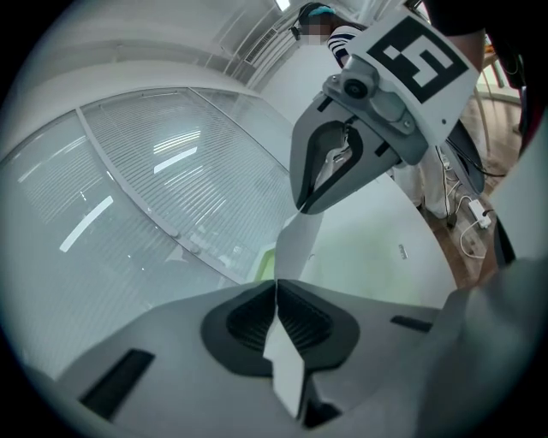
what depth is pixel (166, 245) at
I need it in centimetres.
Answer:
Approximately 35.5 cm.
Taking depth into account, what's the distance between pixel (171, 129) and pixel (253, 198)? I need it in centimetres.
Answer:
Approximately 64.7 cm.
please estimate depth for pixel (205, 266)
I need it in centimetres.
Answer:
Approximately 41.6 cm.
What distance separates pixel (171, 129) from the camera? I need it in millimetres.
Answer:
Approximately 537 mm.
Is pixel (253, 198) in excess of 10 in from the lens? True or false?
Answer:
True.
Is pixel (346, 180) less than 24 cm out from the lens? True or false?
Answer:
True.
